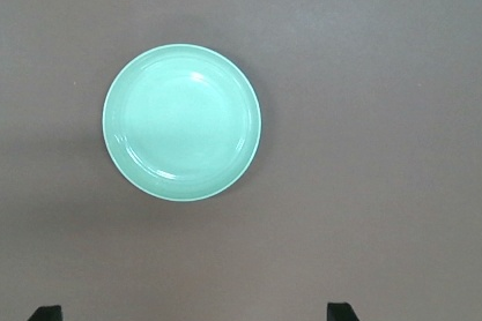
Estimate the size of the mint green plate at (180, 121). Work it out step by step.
Actual size: about 20.0 cm
Edges: (102, 122), (261, 122)
Apparent size = 261 - 102 = 159 px
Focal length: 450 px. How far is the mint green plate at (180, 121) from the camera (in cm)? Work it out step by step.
Distance from the camera = focal length * actual size / apparent size = 450 * 20.0 / 159 = 56.6 cm
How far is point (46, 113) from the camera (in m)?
0.583
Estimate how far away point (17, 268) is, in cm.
62.2
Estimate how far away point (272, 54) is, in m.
0.566
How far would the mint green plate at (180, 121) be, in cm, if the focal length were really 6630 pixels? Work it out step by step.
Distance from the camera = focal length * actual size / apparent size = 6630 * 20.0 / 159 = 834.0 cm
